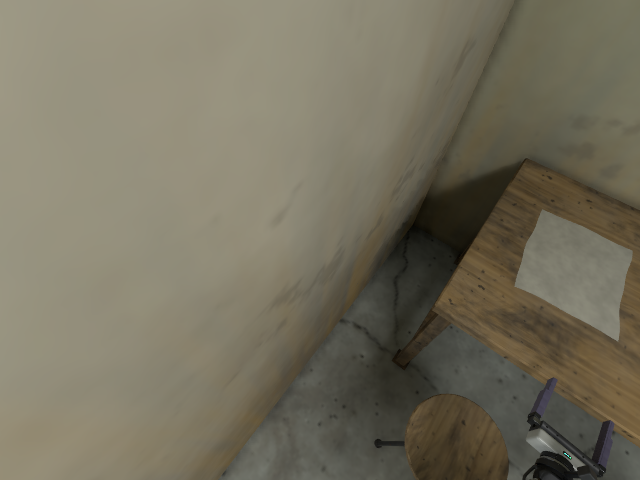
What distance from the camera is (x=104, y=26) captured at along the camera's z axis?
0.206 metres

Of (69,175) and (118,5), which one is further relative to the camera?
(69,175)

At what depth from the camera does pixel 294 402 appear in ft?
5.070

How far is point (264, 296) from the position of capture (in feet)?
2.226

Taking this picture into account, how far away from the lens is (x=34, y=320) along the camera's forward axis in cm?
27.8

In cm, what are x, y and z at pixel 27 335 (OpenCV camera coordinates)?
(-24.2, 7.9, 28.0)

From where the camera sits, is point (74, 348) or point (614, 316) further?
point (614, 316)

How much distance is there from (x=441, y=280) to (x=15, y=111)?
192.7cm

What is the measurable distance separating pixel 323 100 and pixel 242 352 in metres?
0.560

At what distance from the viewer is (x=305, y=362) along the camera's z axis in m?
1.587

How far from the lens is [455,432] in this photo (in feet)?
3.592

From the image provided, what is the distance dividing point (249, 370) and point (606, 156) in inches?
54.40

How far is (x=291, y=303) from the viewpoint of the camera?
863 millimetres

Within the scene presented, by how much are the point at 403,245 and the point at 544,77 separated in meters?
1.075

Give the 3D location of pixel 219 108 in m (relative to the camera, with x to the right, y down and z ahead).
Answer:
(-0.094, -0.123, 0.316)

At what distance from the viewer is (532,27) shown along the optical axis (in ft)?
3.527

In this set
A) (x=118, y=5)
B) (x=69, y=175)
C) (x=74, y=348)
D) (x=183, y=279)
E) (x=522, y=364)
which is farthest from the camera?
(x=522, y=364)

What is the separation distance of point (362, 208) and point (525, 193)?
738 millimetres

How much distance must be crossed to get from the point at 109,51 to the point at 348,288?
4.252ft

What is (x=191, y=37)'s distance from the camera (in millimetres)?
256

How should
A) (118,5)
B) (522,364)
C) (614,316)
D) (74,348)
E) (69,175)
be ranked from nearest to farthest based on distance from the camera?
(118,5), (69,175), (74,348), (522,364), (614,316)

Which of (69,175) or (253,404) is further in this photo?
(253,404)

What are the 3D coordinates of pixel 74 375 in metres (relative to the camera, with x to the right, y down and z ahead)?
(-0.255, 0.141, 0.352)
